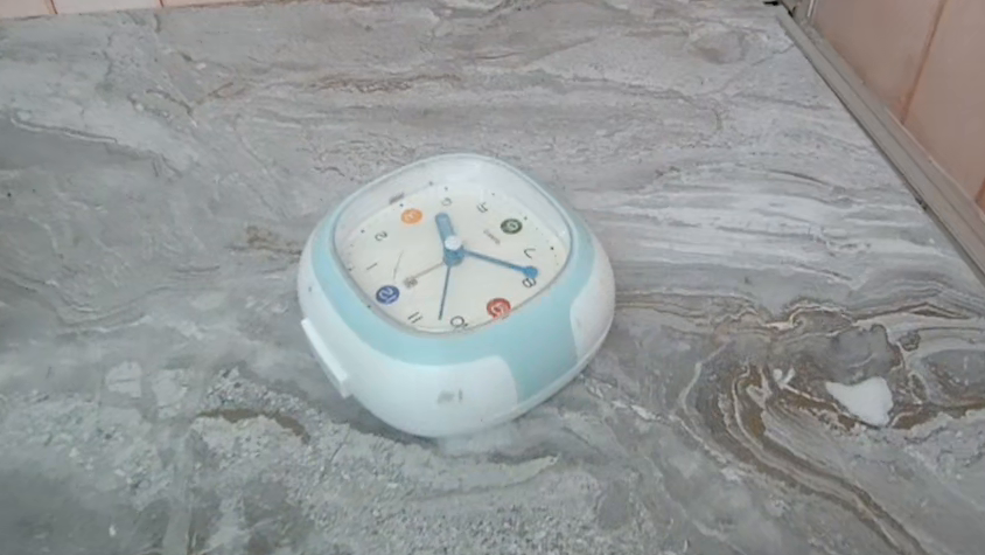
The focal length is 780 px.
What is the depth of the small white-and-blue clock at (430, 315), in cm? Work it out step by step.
True size ≈ 9.6 cm
Endpoints: (344, 395), (557, 200)
Size in pixels = √((557 - 344)² + (395 - 200)²) = 289 px
Depth = focal length · true size / size in pixels = 780 · 9.6 / 289 = 25.9 cm
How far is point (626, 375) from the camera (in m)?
0.275
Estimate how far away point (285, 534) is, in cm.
23.3
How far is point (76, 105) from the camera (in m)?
0.396
